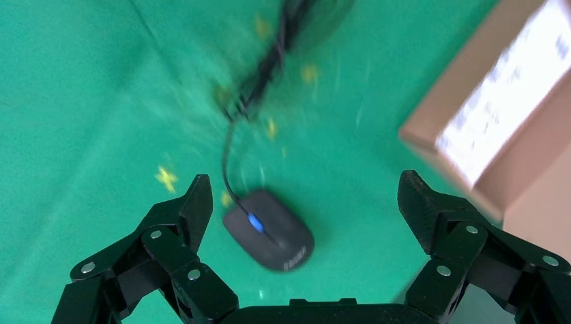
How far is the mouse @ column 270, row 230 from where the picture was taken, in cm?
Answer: The mouse @ column 270, row 230 lies at roughly 29.9 cm from the camera.
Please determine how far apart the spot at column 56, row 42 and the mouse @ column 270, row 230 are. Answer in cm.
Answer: The distance of the spot at column 56, row 42 from the mouse @ column 270, row 230 is about 22.4 cm.
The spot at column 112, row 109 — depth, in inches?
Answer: Relative to the camera, the spot at column 112, row 109 sits at a depth of 8.5 in.
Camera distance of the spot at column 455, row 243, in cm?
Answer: The estimated depth of the spot at column 455, row 243 from the camera is 9.1 cm.
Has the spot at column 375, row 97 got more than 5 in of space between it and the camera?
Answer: yes
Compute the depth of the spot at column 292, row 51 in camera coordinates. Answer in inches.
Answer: The spot at column 292, row 51 appears at a camera distance of 9.6 in.
